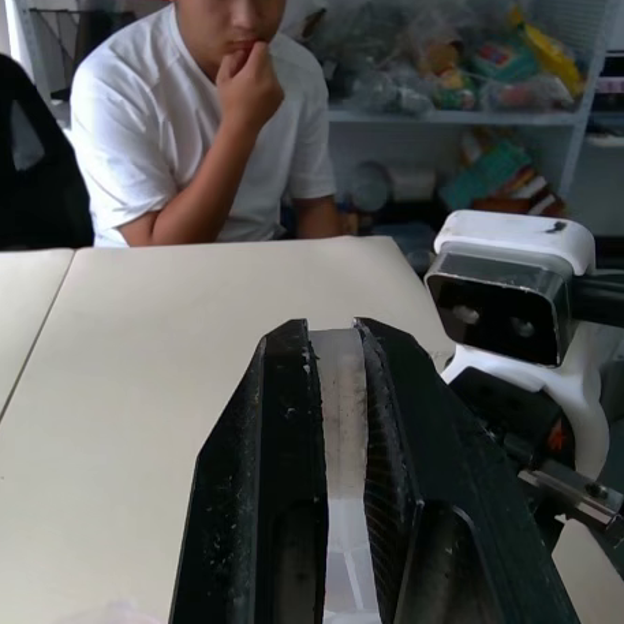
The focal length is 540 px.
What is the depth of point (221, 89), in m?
0.74
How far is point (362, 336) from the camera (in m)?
0.09
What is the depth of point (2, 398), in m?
0.41
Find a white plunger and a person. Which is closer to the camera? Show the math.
White plunger: at (344, 404), depth ≈ 8.4 cm
Person: at (201, 120), depth ≈ 84.5 cm
Depths: 8.4 < 84.5
Closer to the camera: white plunger
